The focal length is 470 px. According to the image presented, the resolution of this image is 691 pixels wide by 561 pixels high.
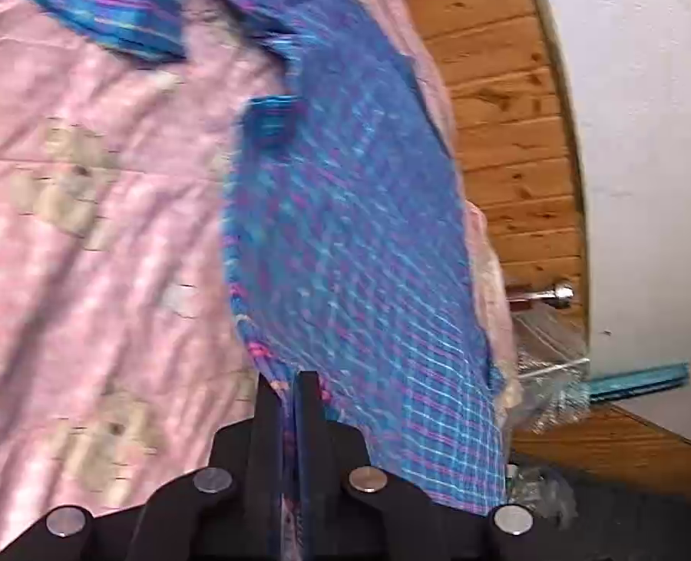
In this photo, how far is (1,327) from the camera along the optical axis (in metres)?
0.136

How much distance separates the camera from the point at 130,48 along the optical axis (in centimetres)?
18.8

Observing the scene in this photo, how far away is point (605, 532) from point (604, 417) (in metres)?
1.006

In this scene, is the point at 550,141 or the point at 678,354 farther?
the point at 678,354

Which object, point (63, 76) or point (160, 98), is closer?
point (63, 76)

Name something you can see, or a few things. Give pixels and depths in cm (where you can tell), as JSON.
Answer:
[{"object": "wood wall", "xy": [487, 24], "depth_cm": 59.8}, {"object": "blue checked shirt", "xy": [356, 224]}]

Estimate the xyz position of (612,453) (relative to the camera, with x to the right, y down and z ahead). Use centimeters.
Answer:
(124.4, 79.1, 180.7)

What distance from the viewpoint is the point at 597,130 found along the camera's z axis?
69.4 cm

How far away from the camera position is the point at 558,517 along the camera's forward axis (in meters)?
1.895

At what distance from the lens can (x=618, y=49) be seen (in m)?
0.564

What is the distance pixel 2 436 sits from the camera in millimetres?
133

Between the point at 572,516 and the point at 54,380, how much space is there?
8.147 ft

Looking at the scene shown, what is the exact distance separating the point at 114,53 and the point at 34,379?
153 millimetres

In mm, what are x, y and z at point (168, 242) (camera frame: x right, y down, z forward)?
(-82, -17, 208)

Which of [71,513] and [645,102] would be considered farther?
[645,102]

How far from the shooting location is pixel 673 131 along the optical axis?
638 millimetres

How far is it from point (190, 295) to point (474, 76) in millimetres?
632

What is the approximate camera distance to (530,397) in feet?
4.133
